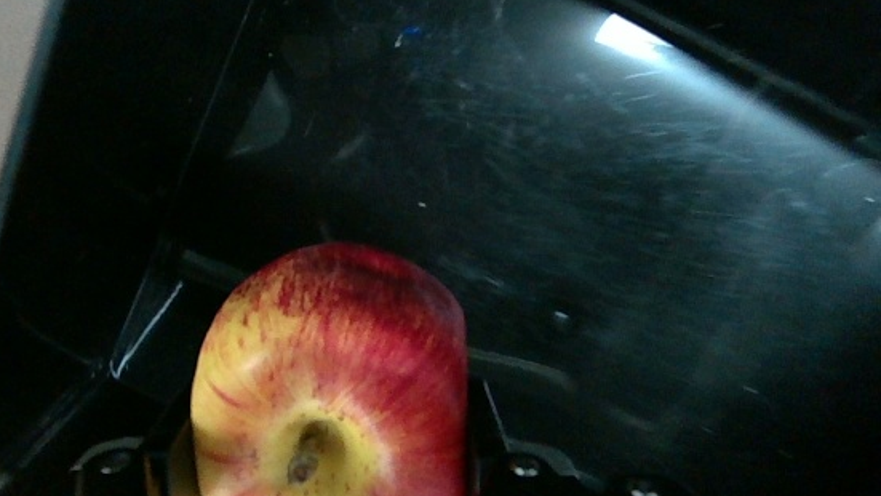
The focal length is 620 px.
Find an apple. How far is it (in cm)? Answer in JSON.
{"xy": [331, 372], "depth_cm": 12.7}
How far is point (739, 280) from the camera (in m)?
0.22
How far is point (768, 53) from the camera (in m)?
0.18
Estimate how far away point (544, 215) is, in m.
0.22
